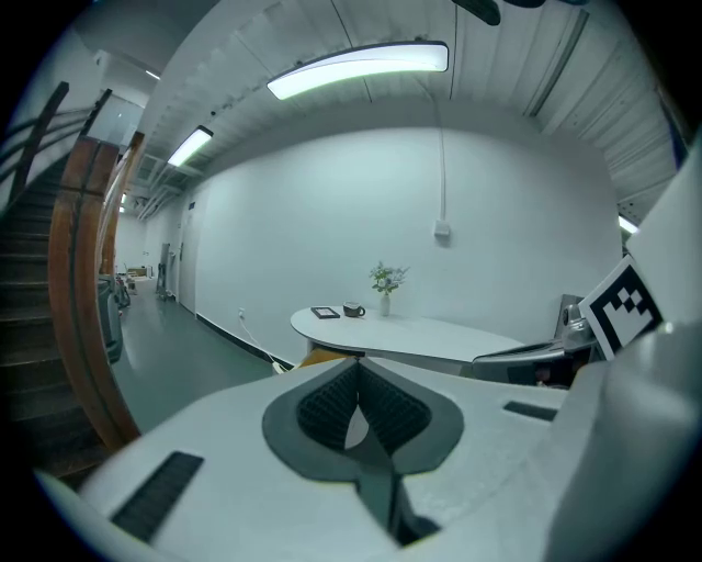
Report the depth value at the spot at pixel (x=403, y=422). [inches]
~2.5 in
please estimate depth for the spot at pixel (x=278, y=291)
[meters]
~1.353 m
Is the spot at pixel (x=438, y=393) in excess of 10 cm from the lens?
No
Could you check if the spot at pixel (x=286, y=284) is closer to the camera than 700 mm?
No
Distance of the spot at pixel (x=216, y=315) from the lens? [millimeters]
~1693 mm
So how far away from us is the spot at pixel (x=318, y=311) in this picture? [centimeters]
~87.0 cm
